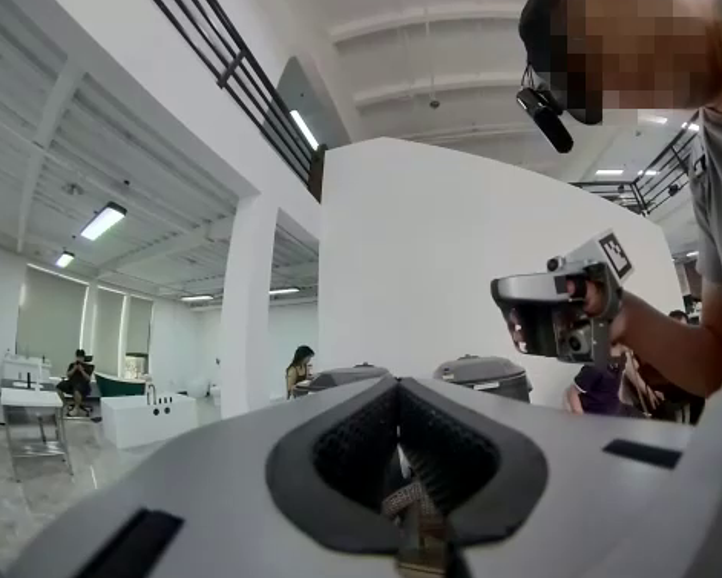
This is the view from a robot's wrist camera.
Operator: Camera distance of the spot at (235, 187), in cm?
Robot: ~151.9 cm.
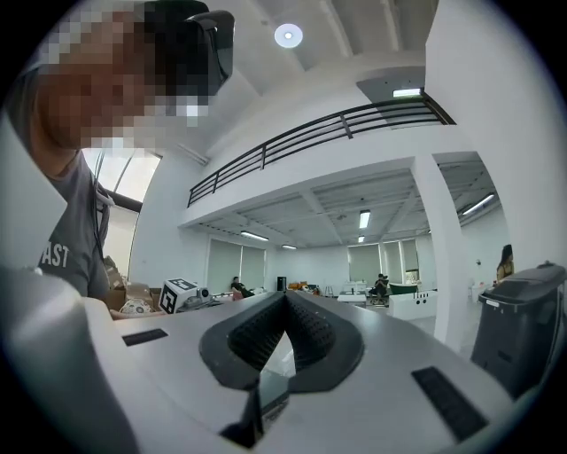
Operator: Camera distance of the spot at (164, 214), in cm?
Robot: ~302.0 cm.
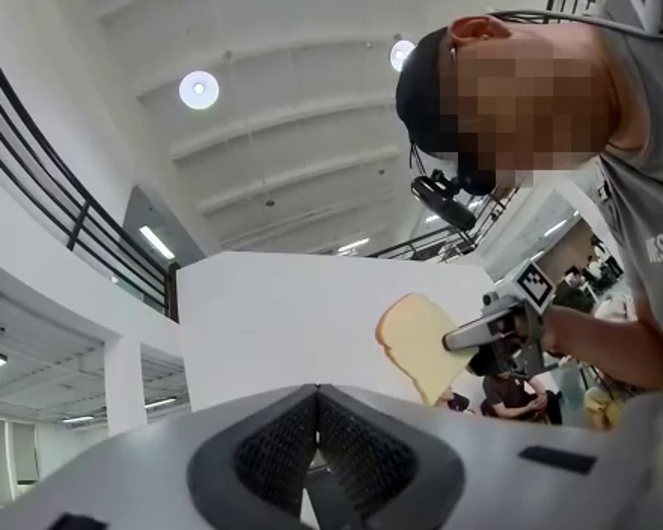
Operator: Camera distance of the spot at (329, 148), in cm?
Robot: ~545.2 cm.
